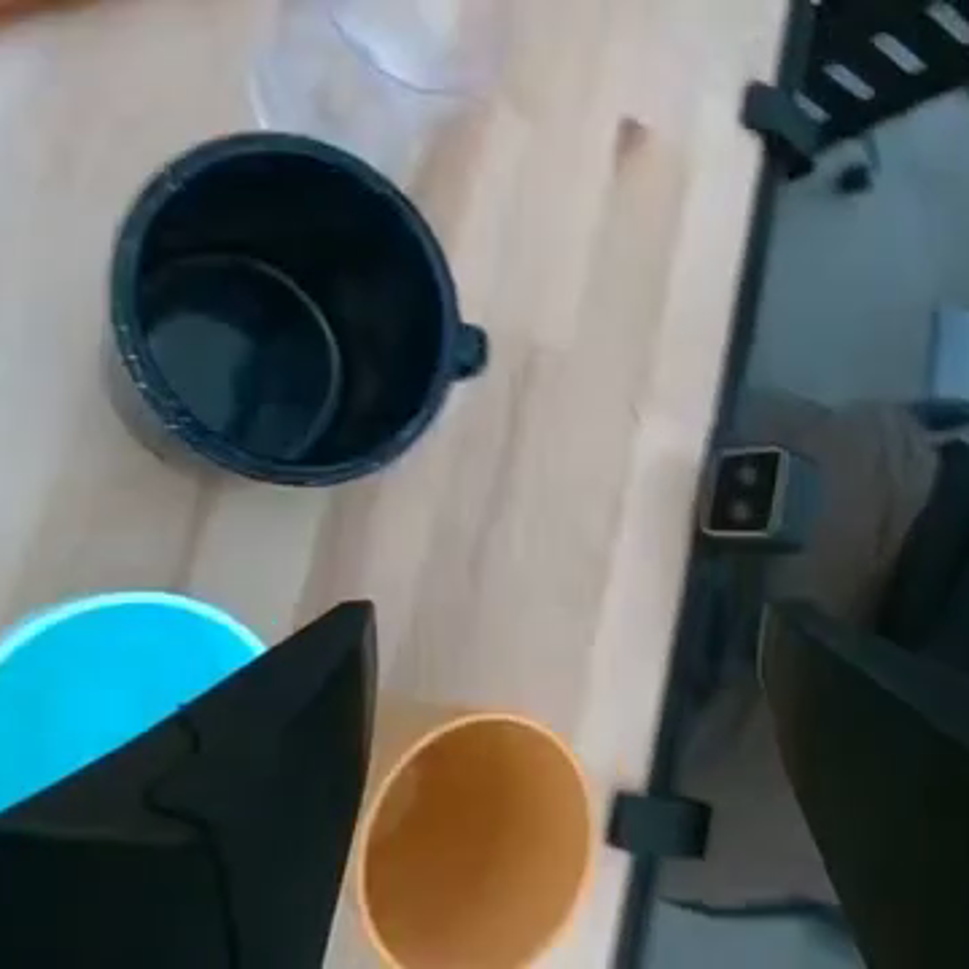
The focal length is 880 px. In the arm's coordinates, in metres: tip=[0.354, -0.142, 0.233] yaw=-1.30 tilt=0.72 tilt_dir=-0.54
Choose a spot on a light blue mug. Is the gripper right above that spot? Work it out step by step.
Light blue mug: pixel (119, 655)
Spot straight below the gripper: (244, 620)
Offset right in the picture ≈ -0.024 m
Offset up in the picture ≈ -0.011 m
Picture right, in the arm's axes = (cos(yaw), sin(yaw)) = (cos(-1.30), sin(-1.30)) = (0.267, -0.964)
Picture up, in the arm's axes = (-sin(yaw), cos(yaw)) = (0.964, 0.267)
Move = offset right * picture right + offset up * picture up = -0.024 * (0.267, -0.964) + (-0.011) * (0.964, 0.267) = (-0.017, 0.020) m
New position = tip + move = (0.354, -0.142) + (-0.017, 0.020) = (0.337, -0.122) m
Distance to move = sqrt((-0.017)^2 + 0.020^2) = 0.026 m
Lined up (within 0.02 m)? 0.026 >= 0.02, so no
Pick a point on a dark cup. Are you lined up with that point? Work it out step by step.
Dark cup: pixel (300, 345)
Spot straight below the gripper: (244, 620)
Offset right in the picture ≈ 0.044 m
Offset up in the picture ≈ 0.104 m
Picture right, in the arm's axes = (cos(yaw), sin(yaw)) = (cos(-1.30), sin(-1.30)) = (0.267, -0.964)
Picture up, in the arm's axes = (-sin(yaw), cos(yaw)) = (0.964, 0.267)
Move = offset right * picture right + offset up * picture up = 0.044 * (0.267, -0.964) + 0.104 * (0.964, 0.267) = (0.112, -0.015) m
New position = tip + move = (0.354, -0.142) + (0.112, -0.015) = (0.466, -0.157) m
Distance to move = sqrt(0.112^2 + (-0.015)^2) = 0.113 m
Lined up (within 0.02 m)? 0.113 >= 0.02, so no
